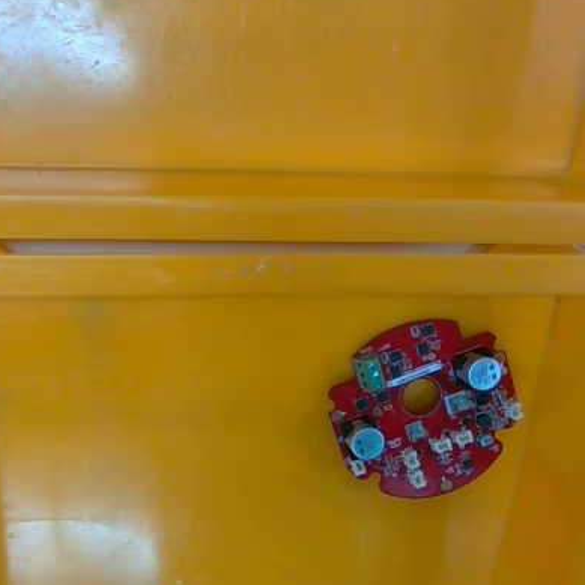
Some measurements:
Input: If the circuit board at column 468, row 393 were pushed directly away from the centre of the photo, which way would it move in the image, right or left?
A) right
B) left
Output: A) right
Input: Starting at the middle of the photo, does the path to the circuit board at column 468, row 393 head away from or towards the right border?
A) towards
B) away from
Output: A) towards
